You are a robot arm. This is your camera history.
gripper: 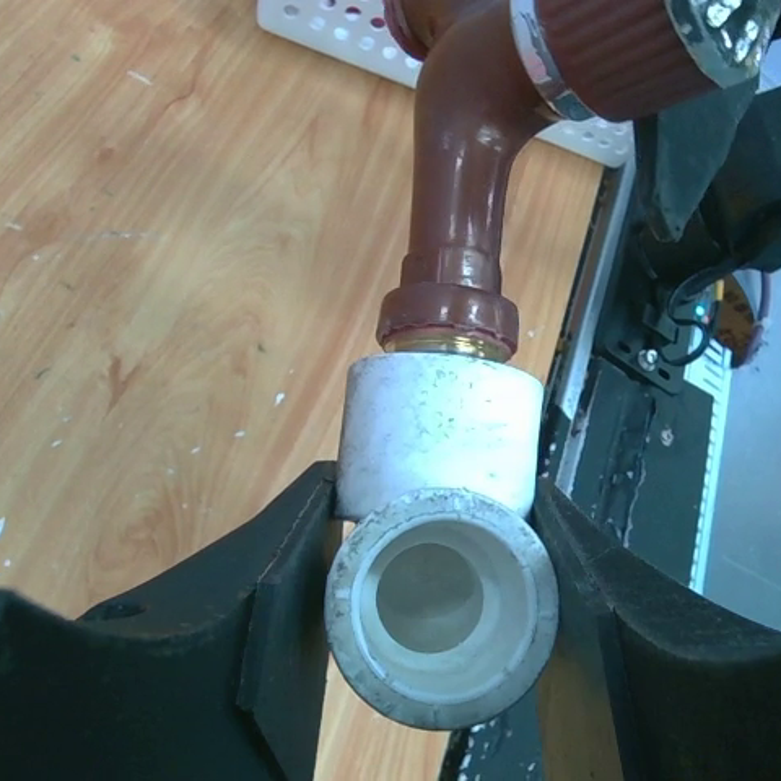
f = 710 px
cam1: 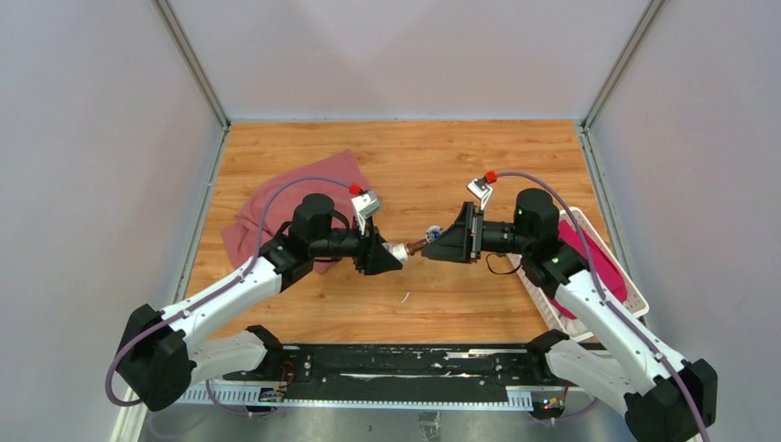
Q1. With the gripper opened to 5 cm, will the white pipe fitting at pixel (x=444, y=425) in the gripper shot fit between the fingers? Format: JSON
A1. {"answer": true}

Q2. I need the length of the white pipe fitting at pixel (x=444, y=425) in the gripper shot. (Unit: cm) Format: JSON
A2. {"answer_cm": 5.7}

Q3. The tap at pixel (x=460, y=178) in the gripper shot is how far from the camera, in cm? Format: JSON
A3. {"answer_cm": 13.5}

